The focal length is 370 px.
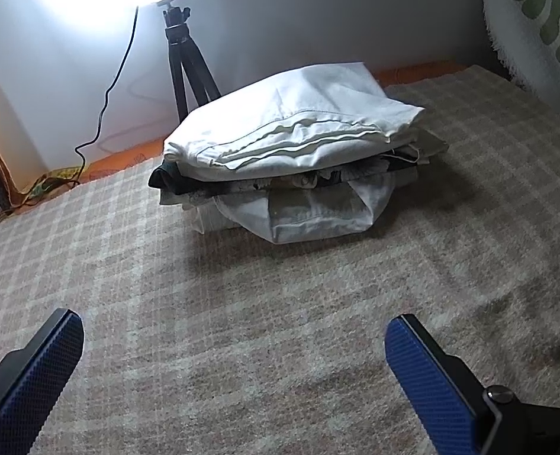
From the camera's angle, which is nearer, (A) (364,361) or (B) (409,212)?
(A) (364,361)

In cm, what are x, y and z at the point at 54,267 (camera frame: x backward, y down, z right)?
(-39.1, 5.2, -27.7)

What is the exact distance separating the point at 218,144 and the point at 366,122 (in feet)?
0.48

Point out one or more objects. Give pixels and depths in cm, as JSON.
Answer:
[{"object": "bedspread", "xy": [288, 400], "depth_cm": 20.0}]

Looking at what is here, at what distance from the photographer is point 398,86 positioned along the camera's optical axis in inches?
20.83

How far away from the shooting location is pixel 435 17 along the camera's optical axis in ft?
1.98

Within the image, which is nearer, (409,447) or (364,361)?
(409,447)

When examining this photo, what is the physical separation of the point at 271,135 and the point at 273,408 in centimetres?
25.2

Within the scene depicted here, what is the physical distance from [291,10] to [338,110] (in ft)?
1.02

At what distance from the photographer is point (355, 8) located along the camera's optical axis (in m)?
0.57

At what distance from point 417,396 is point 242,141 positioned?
302mm

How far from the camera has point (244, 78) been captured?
0.59m

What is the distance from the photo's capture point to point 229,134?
36.3 cm

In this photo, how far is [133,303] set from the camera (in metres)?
0.32

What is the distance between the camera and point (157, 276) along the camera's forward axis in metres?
0.34

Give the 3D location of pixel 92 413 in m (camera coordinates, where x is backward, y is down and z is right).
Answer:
(-0.223, 0.143, -0.136)

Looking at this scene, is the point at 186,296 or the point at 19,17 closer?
the point at 186,296

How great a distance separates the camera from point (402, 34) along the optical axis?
0.61 meters
